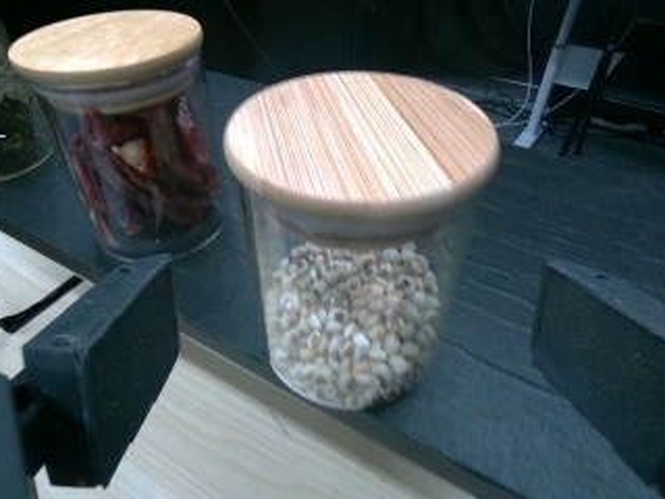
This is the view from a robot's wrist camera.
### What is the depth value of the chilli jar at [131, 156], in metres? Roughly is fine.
That's 0.17 m.

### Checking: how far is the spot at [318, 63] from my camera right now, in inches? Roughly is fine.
The depth is 70 in.

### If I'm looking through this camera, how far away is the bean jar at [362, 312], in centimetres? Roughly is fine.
12 cm.

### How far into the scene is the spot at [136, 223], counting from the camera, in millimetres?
Around 186 mm.

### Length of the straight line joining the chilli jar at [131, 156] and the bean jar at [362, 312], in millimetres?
Somewhere around 108 mm.

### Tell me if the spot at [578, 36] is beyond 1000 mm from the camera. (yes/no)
yes

